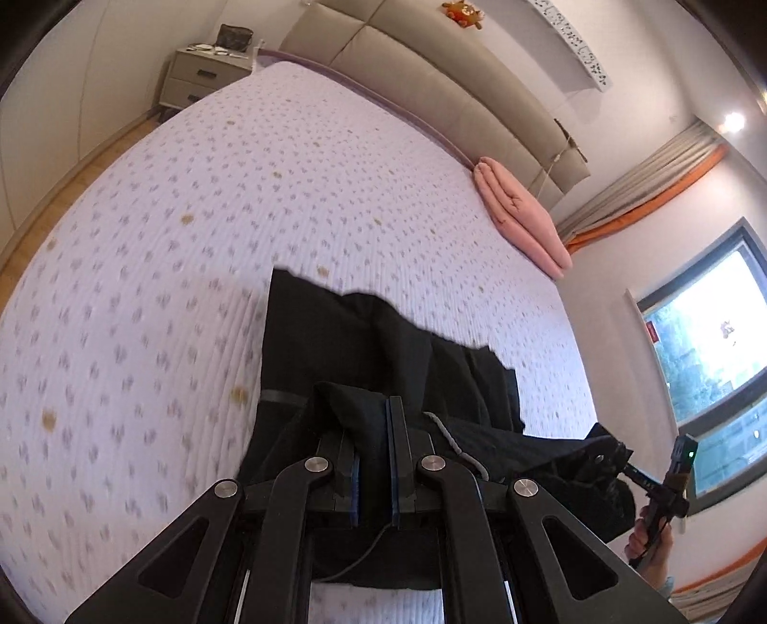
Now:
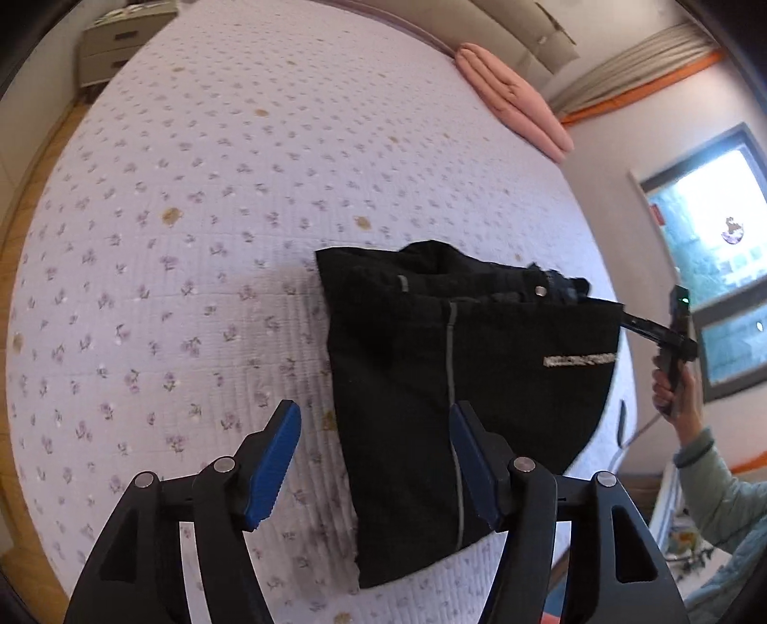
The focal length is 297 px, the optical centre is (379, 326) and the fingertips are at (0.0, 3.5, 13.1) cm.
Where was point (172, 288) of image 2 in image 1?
[167, 261]
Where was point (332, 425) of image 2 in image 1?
[236, 398]
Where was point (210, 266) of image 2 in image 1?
[198, 258]
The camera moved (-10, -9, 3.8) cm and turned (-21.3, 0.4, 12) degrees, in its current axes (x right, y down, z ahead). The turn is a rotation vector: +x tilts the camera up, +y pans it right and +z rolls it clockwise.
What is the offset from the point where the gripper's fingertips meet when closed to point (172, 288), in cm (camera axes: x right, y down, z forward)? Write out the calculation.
Same point in image 1: (167, 261)
Lens distortion: significant, but it mostly cancels in the depth
With the camera's turn undone = (167, 261) rotated by (21.3, -0.4, -12) degrees = (112, 186)
Parallax in y = 186 - 288 = -102 px
Pixels from centre = 186 - 326 = -140 px
Depth = (focal length * move down - pixels from centre * move ahead) / parallax = (297 * (-9) - (-140) * 3.8) / (-102) = (-2673 - (-532)) / (-102) = -2141 / (-102) = 21.0 cm
Right of the camera: about -17.8 cm
Down from the camera: about -3.3 cm
From the fingertips = (right, down, depth) - fingertips = (-17.8, -3.3, 21.0) - (0.0, 3.5, 13.1) = (-17.8, -6.8, 7.9) cm
Between the fingers? no
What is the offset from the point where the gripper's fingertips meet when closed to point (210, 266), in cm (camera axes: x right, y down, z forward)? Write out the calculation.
Same point in image 1: (198, 258)
Lens distortion: significant, but it mostly cancels in the depth
With the camera's turn undone = (198, 258) rotated by (21.3, -0.4, -12) degrees = (144, 174)
Parallax in y = 174 - 266 = -92 px
Pixels from centre = 174 - 326 = -152 px
Depth = (focal length * move down - pixels from centre * move ahead) / parallax = (297 * (-9) - (-152) * 3.8) / (-92) = (-2673 - (-577.6)) / (-92) = -2095.4 / (-92) = 22.8 cm
Right of the camera: about -14.9 cm
Down from the camera: about -5.3 cm
From the fingertips = (right, down, depth) - fingertips = (-14.9, -5.3, 22.8) - (0.0, 3.5, 13.1) = (-14.9, -8.8, 9.7) cm
Between the fingers? no
